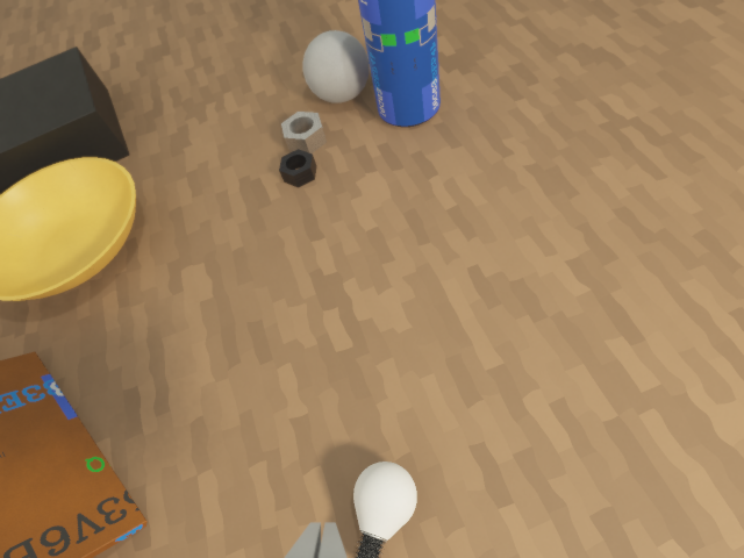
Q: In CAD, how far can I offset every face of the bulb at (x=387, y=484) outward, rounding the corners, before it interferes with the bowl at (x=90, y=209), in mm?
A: 230
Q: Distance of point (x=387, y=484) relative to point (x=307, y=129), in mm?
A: 300
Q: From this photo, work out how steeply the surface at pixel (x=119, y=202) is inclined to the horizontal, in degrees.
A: 39
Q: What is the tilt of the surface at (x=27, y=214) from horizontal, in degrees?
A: 46
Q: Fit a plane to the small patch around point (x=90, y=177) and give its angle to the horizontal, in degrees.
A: 52
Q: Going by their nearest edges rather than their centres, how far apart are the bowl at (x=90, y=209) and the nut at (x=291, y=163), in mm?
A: 107
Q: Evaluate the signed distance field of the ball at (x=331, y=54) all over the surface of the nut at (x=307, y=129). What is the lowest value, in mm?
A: 17
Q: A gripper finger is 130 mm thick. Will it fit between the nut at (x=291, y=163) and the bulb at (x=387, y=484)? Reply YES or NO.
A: YES
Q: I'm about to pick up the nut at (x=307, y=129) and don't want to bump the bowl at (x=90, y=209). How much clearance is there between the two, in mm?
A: 120
